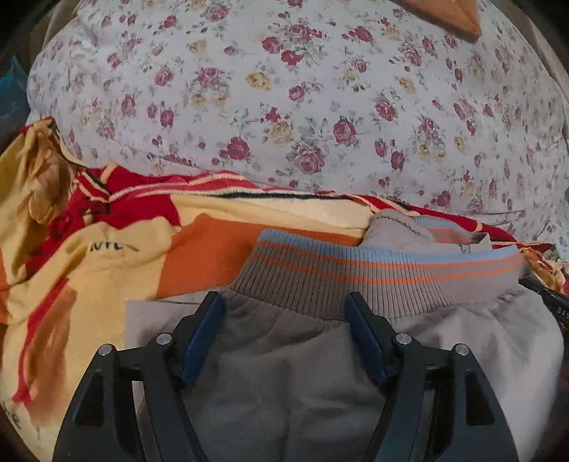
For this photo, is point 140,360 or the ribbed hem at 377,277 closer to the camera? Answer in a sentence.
From the camera's viewpoint, the closer of point 140,360 and the ribbed hem at 377,277 is point 140,360.
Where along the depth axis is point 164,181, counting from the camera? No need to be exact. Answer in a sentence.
Along the camera's viewing axis, point 164,181 is 9 in out.
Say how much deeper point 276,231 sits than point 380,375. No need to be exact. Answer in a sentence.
The offset in depth of point 276,231 relative to point 380,375 is 4 in.
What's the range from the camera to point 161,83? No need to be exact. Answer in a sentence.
The depth of point 161,83 is 7 in.
